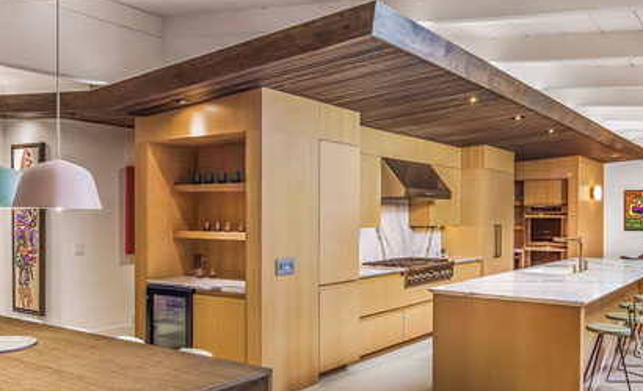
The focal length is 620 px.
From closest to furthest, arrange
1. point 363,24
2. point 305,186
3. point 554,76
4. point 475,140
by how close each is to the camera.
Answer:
point 363,24 < point 305,186 < point 554,76 < point 475,140

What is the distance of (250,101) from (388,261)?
320 cm

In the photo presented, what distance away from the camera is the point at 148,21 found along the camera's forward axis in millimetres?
5555

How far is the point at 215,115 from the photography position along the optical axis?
5.12m

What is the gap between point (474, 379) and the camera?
440 centimetres

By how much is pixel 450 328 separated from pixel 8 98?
451 cm

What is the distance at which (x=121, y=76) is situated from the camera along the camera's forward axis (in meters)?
5.33

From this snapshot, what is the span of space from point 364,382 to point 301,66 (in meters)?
2.74

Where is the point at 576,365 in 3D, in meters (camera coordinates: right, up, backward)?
(1.68, -1.12, -3.97)

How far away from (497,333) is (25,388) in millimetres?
3046

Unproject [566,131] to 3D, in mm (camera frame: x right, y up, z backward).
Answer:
(2833, 731, -7115)

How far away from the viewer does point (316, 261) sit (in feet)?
17.4

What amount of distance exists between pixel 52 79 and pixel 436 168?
4447 mm

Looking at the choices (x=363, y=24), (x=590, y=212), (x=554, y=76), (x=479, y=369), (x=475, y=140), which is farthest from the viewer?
(x=590, y=212)

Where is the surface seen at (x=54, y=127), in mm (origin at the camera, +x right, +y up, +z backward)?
(-2920, 723, -7054)

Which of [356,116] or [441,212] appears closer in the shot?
[356,116]

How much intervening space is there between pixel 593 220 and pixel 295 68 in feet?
25.4

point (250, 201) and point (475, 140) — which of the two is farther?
point (475, 140)

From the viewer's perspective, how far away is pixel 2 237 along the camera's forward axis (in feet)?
24.8

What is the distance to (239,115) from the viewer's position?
16.2 ft

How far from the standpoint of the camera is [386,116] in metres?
5.99

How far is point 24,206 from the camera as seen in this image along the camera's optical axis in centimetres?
309

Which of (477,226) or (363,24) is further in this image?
(477,226)
